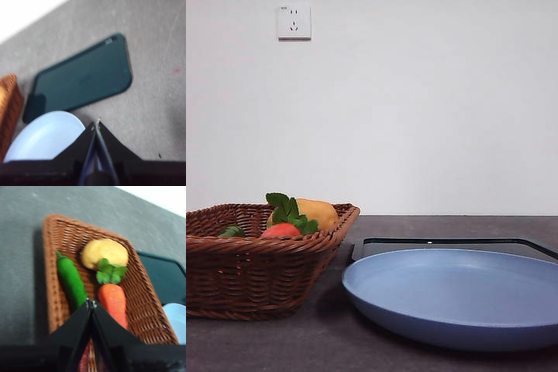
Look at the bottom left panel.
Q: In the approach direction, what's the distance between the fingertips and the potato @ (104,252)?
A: 8.4 in or so.
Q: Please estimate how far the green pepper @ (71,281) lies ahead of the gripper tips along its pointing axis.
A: 6.2 in more.
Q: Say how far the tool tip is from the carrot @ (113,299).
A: The fingertips are 7.1 in from the carrot @ (113,299).
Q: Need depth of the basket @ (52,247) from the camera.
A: Close to 11.4 in.
